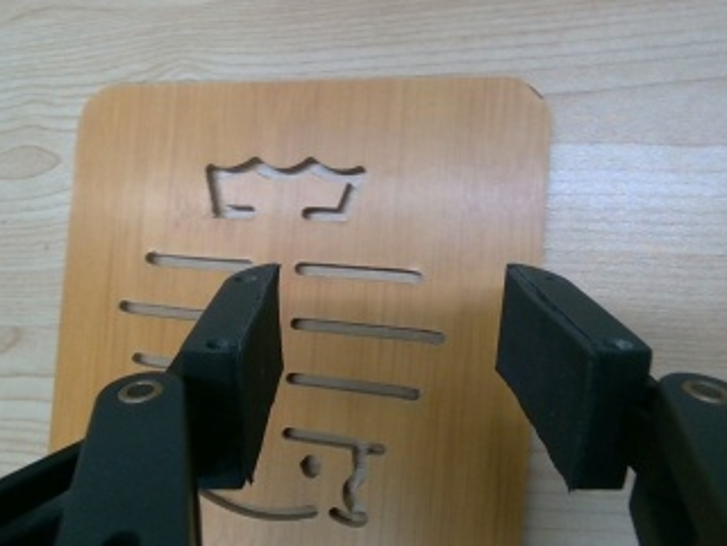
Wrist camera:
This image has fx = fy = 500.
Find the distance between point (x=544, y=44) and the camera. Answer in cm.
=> It's about 12.7 centimeters away.
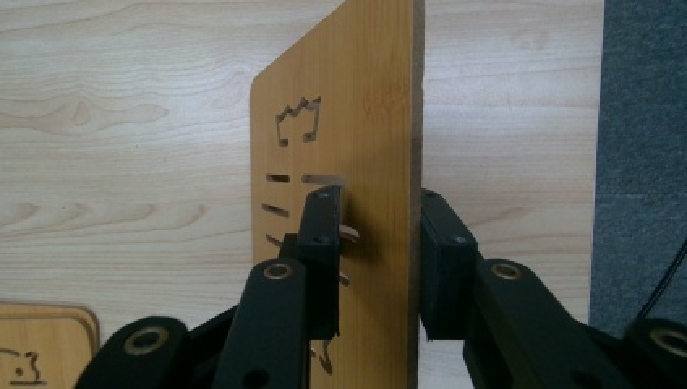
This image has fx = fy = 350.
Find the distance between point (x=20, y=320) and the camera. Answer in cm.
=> It's about 22.6 centimeters away.
